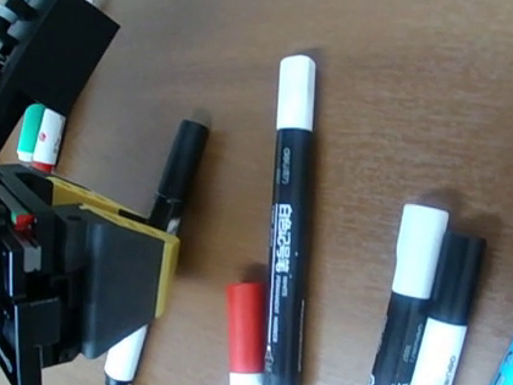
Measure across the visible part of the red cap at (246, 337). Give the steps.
Physical size ~ 3.8 cm
Edge pixels: (245, 282), (247, 373)
Size in pixels = sqrt((247 - 245)**2 + (373 - 282)**2) = 91 px
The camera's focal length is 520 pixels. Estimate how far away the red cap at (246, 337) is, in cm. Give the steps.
Distance = focal length * physical size / size in pixels = 520 * 3.8 / 91 = 21.7 cm
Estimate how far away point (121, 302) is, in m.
0.200
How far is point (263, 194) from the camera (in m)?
0.229
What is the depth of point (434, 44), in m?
0.192
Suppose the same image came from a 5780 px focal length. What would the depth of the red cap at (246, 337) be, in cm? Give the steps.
Distance = focal length * physical size / size in pixels = 5780 * 3.8 / 91 = 241.4 cm
